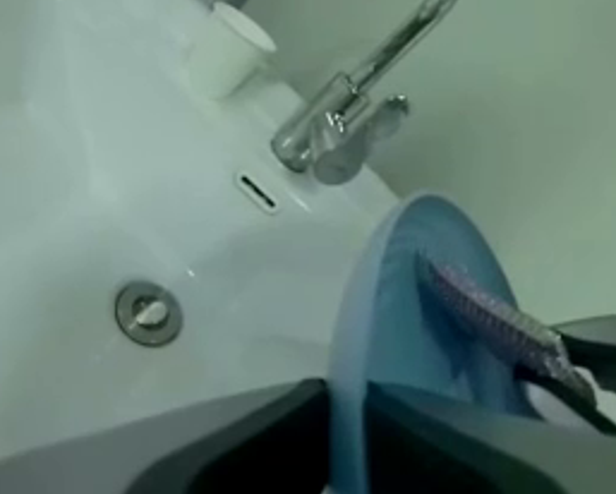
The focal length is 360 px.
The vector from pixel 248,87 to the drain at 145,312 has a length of 260 mm.
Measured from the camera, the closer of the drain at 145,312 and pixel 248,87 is the drain at 145,312.
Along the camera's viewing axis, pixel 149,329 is 322 mm out.
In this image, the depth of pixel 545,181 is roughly 510 mm.
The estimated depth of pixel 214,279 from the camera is 377 mm.
